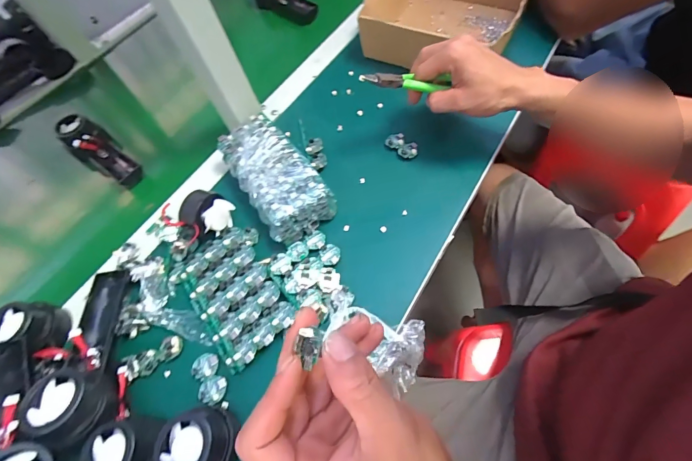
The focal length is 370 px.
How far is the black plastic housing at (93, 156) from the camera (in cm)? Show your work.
Edges: (63, 118), (135, 186)
Physical size ~ 14.4 cm
Apparent size = sqrt((135 - 63)**2 + (186 - 118)**2) = 99 px
Depth = focal length * physical size / apparent size = 370 * 14.4 / 99 = 53.8 cm
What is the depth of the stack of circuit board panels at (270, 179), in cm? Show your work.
Edges: (245, 124), (313, 231)
Physical size ~ 16.0 cm
Apparent size = sqrt((313 - 245)**2 + (231 - 124)**2) = 127 px
Depth = focal length * physical size / apparent size = 370 * 16.0 / 127 = 46.6 cm
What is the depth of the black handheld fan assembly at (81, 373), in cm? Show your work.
Edges: (128, 273), (28, 440)
Physical size ~ 19.2 cm
Apparent size = sqrt((128 - 28)**2 + (440 - 273)**2) = 195 px
Depth = focal length * physical size / apparent size = 370 * 19.2 / 195 = 36.4 cm
